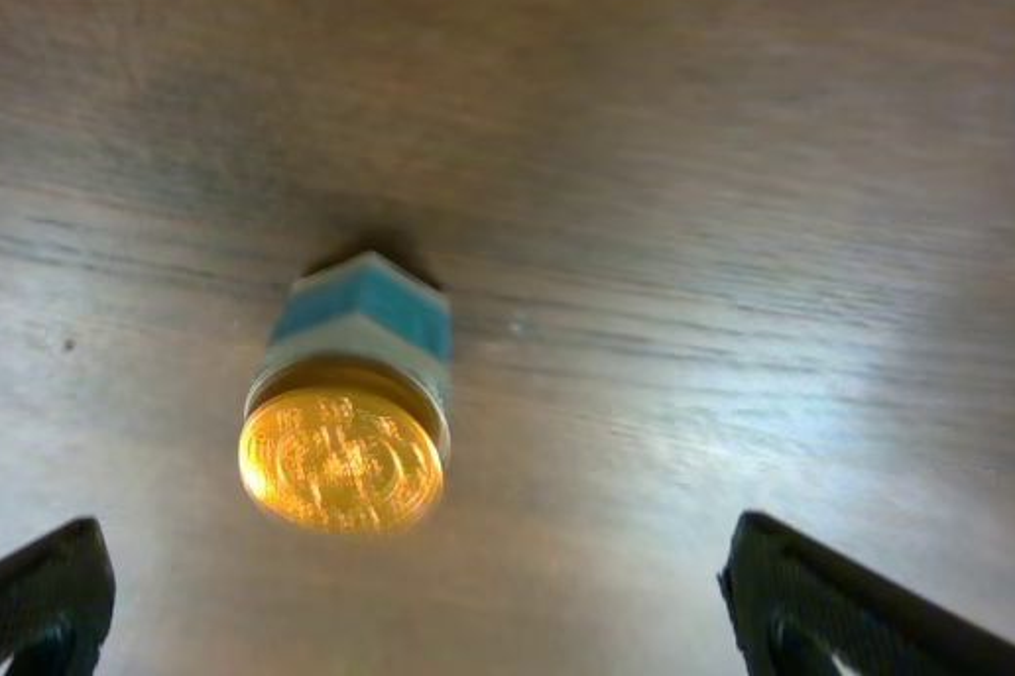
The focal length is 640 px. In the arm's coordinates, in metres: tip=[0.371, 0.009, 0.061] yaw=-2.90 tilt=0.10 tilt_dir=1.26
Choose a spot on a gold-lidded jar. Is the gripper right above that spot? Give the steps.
Gold-lidded jar: pixel (347, 429)
Where the gripper would land: (426, 454)
Offset right in the picture ≈ -0.013 m
Offset up in the picture ≈ 0.005 m
Picture right, in the arm's axes = (cos(yaw), sin(yaw)) = (cos(-2.90), sin(-2.90)) = (-0.971, -0.239)
Picture up, in the arm's axes = (-sin(yaw), cos(yaw)) = (0.239, -0.971)
Move = offset right × picture right + offset up × picture up = -0.013 × (-0.971, -0.239) + 0.005 × (0.239, -0.971) = (0.014, -0.002) m
Target = tip + move = (0.371, 0.009) + (0.014, -0.002) = (0.385, 0.007) m
Distance to move = √(0.014² + (-0.002)²) = 0.014 m
Lined up (within 0.02 m)? 0.014 < 0.02, so yes
